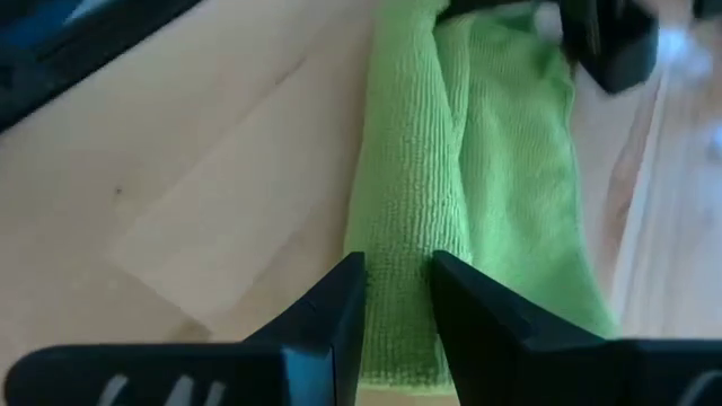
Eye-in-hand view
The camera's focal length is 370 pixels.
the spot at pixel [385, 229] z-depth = 11.5 centimeters
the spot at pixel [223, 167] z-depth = 14.5 centimeters
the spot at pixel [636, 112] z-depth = 24.2 centimeters
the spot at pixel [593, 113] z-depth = 22.7 centimeters
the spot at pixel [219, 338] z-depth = 12.3 centimeters
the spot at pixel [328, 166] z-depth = 15.9 centimeters
